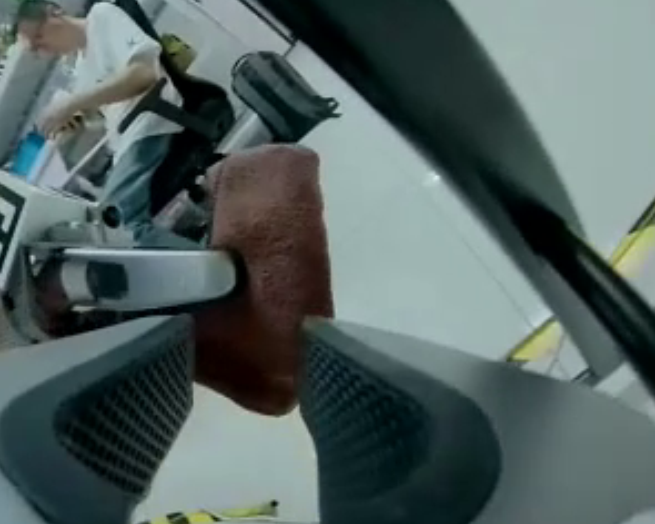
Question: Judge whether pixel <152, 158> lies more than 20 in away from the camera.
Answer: Yes.

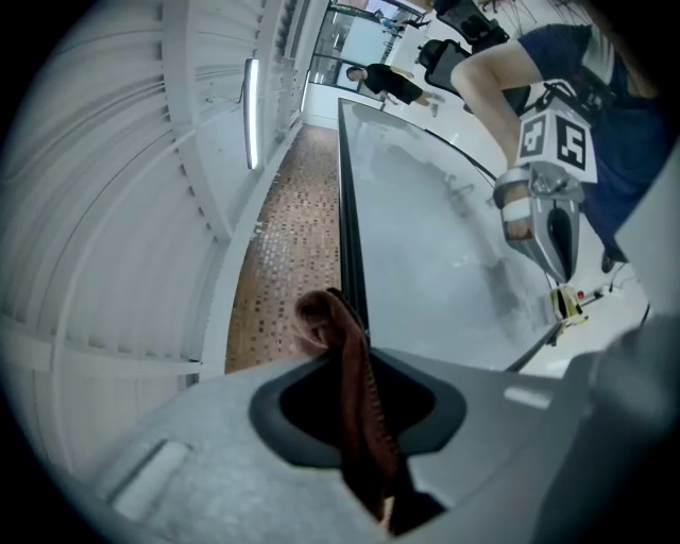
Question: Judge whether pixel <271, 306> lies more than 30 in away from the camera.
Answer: Yes.

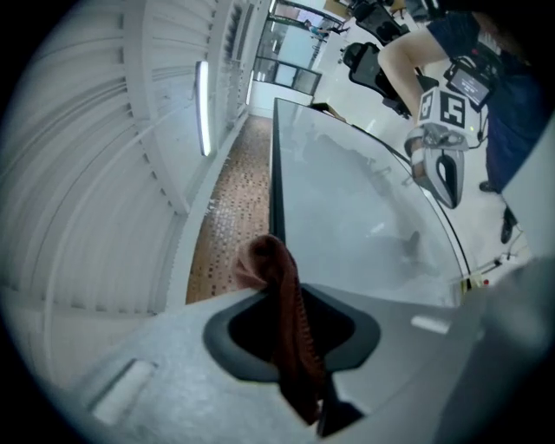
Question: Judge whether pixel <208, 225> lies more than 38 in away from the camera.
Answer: Yes.

